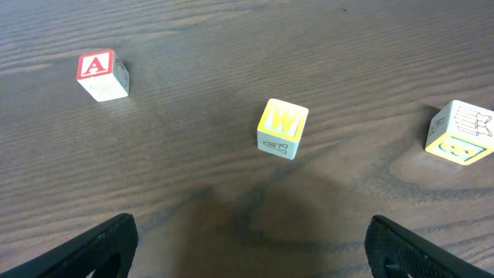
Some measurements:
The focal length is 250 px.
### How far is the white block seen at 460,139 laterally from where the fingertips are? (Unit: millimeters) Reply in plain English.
Measured sideways from the fingers, the position of the white block seen at 460,139 is 142 mm right.

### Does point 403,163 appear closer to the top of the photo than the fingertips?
Yes.

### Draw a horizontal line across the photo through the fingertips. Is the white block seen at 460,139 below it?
No.

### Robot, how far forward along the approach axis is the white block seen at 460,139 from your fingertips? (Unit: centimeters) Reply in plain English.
The axial distance from the jaws to the white block seen at 460,139 is 8 cm.

